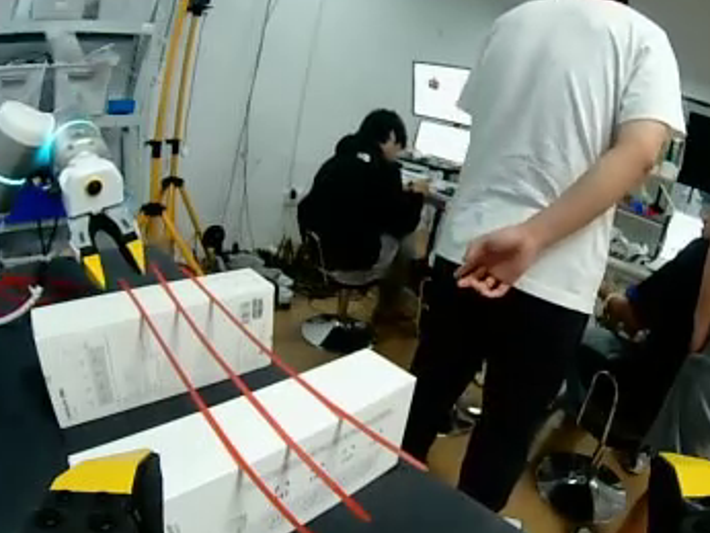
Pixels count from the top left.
The distance from the camera to pixel x=466, y=216 is 83.0 cm.
Between pixel x=550, y=386 and pixel x=288, y=476, the nearer to the camera turns out to be pixel x=288, y=476.
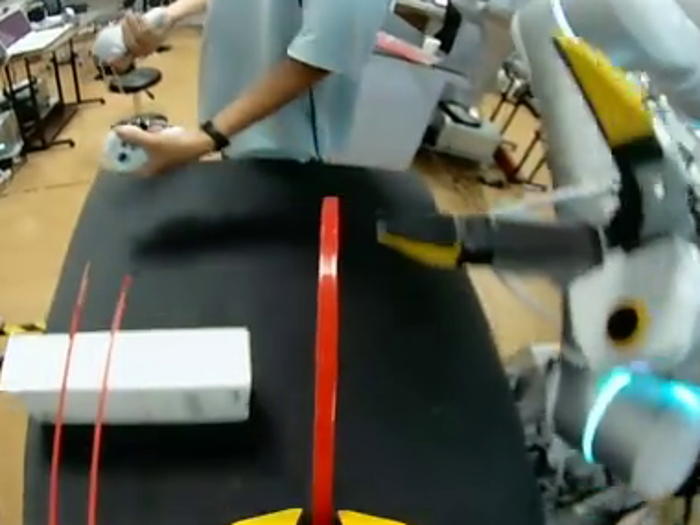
The distance from the camera to pixel x=544, y=175 is 300.6 cm.
Between pixel x=481, y=210 and pixel x=122, y=520, the nearer to the camera turns out to be pixel x=122, y=520.
